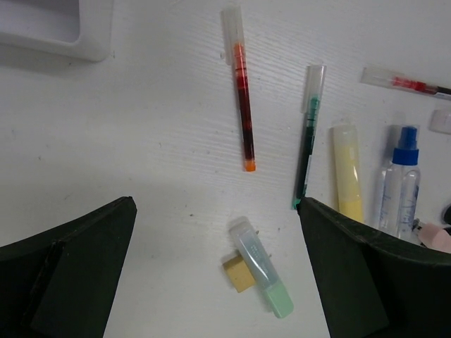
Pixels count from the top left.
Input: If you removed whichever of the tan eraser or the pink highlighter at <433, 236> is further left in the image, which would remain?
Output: the pink highlighter
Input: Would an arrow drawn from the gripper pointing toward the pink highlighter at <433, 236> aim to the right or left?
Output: right
